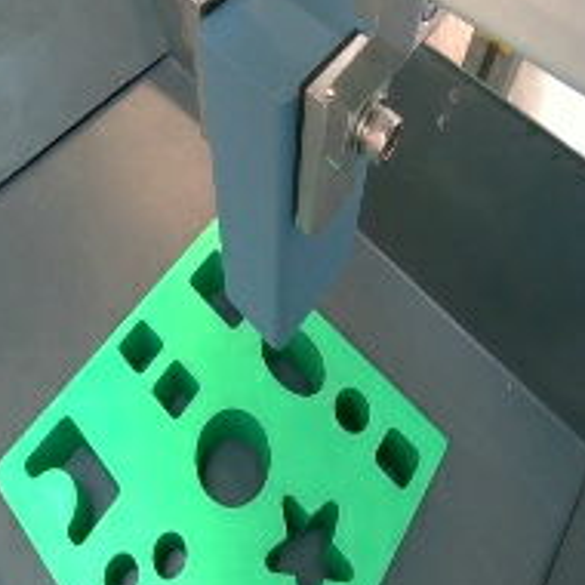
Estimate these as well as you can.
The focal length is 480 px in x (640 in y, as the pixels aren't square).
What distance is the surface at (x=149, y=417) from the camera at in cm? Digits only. 34.3
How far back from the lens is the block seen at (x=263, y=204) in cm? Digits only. 13.7
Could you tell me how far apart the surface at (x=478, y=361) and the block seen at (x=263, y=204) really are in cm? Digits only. 36.3
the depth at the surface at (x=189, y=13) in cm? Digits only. 11.9
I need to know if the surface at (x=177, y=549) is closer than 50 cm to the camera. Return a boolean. true
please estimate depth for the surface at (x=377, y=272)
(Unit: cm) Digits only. 47.4
